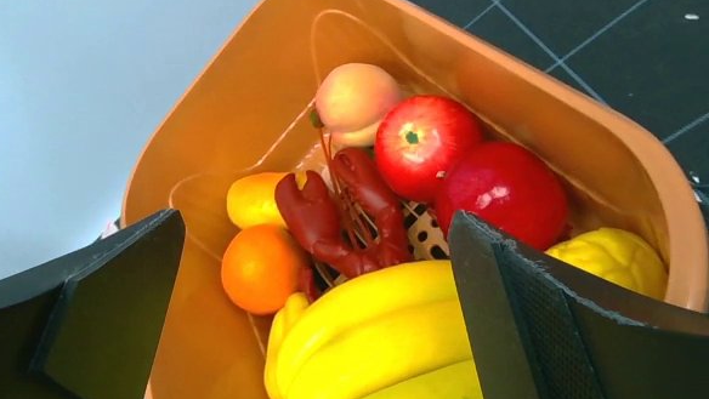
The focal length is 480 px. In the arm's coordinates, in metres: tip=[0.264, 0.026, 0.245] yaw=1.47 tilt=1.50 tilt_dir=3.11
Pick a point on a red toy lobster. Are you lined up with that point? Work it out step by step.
Red toy lobster: at (346, 214)
Spot straight below the gripper: (564, 361)
Error right in the picture: about -0.130 m
Error up in the picture: about 0.131 m
Picture right, in the arm's axes = (cos(yaw), sin(yaw)) = (cos(1.47), sin(1.47)) = (0.101, 0.995)
Picture up, in the arm's axes = (-sin(yaw), cos(yaw)) = (-0.995, 0.101)
Move = error right * picture right + error up * picture up = -0.130 * (0.101, 0.995) + 0.131 * (-0.995, 0.101) = (-0.143, -0.116) m
New position = tip + move = (0.264, 0.026) + (-0.143, -0.116) = (0.121, -0.090) m
Distance to move = sqrt((-0.143)^2 + (-0.116)^2) = 0.184 m
Lined up (within 0.02 m)? 0.184 >= 0.02, so no
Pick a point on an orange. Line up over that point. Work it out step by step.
Orange: at (260, 268)
Spot straight below the gripper: (564, 361)
Error right in the picture: about -0.173 m
Error up in the picture: about 0.075 m
Picture right, in the arm's axes = (cos(yaw), sin(yaw)) = (cos(1.47), sin(1.47)) = (0.101, 0.995)
Picture up, in the arm's axes = (-sin(yaw), cos(yaw)) = (-0.995, 0.101)
Move = error right * picture right + error up * picture up = -0.173 * (0.101, 0.995) + 0.075 * (-0.995, 0.101) = (-0.092, -0.165) m
New position = tip + move = (0.264, 0.026) + (-0.092, -0.165) = (0.172, -0.139) m
Distance to move = sqrt((-0.092)^2 + (-0.165)^2) = 0.189 m
Lined up before the move (within 0.02 m)? 0.189 >= 0.02, so no
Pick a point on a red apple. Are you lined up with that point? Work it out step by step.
Red apple: at (424, 141)
Spot straight below the gripper: (564, 361)
Error right in the picture: about -0.024 m
Error up in the picture: about 0.126 m
Picture right, in the arm's axes = (cos(yaw), sin(yaw)) = (cos(1.47), sin(1.47)) = (0.101, 0.995)
Picture up, in the arm's axes = (-sin(yaw), cos(yaw)) = (-0.995, 0.101)
Move = error right * picture right + error up * picture up = -0.024 * (0.101, 0.995) + 0.126 * (-0.995, 0.101) = (-0.128, -0.011) m
New position = tip + move = (0.264, 0.026) + (-0.128, -0.011) = (0.136, 0.015) m
Distance to move = sqrt((-0.128)^2 + (-0.011)^2) = 0.128 m
Lined up (within 0.02 m)? 0.128 >= 0.02, so no
